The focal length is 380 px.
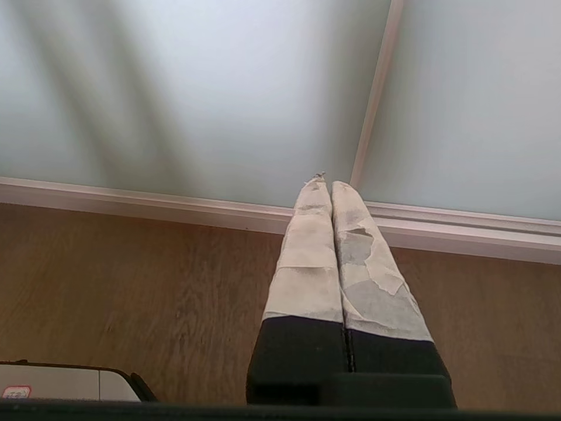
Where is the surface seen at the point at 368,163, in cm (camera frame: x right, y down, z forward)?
(15.2, -8.2, 64.5)

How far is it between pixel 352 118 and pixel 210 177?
31.0 centimetres

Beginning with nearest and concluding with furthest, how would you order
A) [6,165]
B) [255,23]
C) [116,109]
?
1. [255,23]
2. [116,109]
3. [6,165]

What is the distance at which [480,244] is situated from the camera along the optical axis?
788mm

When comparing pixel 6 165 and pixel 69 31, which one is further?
pixel 6 165

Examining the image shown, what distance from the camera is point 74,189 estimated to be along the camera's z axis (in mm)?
834

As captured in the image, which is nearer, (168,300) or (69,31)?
(69,31)

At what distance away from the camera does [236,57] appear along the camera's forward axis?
0.51m

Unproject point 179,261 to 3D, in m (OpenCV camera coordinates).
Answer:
(-0.216, 0.108, 0.815)

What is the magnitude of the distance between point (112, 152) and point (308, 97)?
40.0cm

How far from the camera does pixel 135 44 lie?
518 mm

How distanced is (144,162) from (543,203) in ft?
2.48

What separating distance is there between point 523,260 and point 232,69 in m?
0.74

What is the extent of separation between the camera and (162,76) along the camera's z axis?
55.7cm

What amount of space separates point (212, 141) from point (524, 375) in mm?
728

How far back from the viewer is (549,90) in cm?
48.9

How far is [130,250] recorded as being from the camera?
829mm

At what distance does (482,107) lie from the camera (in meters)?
0.52

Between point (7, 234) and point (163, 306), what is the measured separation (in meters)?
0.41

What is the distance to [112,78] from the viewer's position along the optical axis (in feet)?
1.88

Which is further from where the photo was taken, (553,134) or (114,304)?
(114,304)

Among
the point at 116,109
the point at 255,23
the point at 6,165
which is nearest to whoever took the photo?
the point at 255,23

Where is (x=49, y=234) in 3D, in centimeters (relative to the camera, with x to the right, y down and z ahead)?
(-51.4, 5.3, 85.2)
